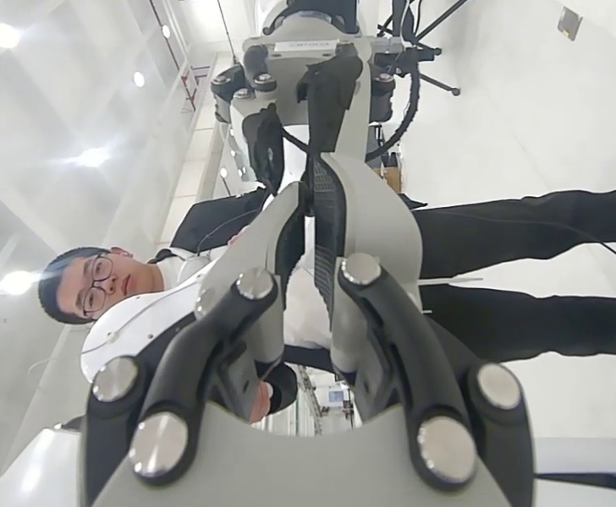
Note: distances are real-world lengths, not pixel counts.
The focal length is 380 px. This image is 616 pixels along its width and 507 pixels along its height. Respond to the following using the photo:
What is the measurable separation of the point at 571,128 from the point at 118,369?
5.954ft

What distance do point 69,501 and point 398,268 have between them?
15.57 inches

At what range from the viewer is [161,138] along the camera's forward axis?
565.7 centimetres

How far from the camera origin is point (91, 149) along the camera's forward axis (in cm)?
457.7

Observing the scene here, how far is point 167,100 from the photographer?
18.812ft

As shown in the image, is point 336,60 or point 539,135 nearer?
point 336,60

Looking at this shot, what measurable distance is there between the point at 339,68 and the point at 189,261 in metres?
0.779

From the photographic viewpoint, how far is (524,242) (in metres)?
0.855

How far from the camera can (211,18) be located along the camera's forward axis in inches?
235.21

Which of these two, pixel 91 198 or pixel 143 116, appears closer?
pixel 91 198

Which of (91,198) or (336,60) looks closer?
(336,60)

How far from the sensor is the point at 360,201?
101 mm

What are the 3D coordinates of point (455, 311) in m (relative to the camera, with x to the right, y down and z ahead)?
(0.328, 0.117, 0.877)

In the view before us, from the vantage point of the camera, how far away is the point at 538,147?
66.02 inches

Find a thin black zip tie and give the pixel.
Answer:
[296, 139]

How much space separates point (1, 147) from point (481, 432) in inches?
193.09

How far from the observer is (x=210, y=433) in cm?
6.8

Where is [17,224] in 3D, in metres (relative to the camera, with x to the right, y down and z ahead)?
(-3.070, -0.345, 3.983)
